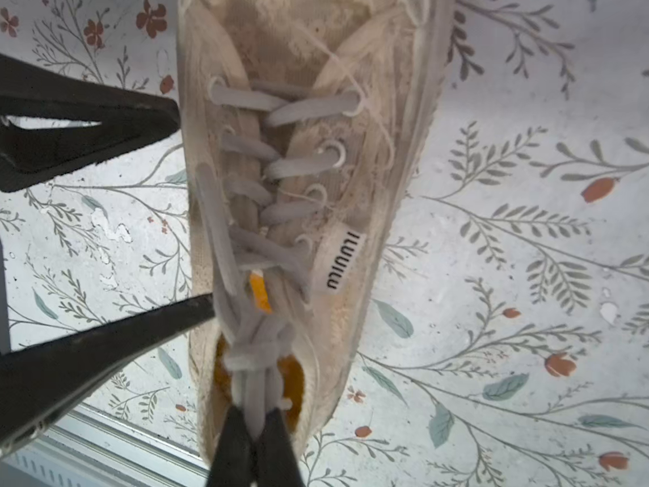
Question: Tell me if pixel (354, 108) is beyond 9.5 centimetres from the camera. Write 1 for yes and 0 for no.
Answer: 1

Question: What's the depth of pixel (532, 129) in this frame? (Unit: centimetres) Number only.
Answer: 16.6

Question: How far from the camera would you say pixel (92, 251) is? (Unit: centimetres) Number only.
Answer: 23.0

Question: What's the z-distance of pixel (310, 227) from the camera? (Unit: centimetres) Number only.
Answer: 12.3

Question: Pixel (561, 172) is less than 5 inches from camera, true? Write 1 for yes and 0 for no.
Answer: 0

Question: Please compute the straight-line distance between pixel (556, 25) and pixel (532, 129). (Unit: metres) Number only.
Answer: 0.035

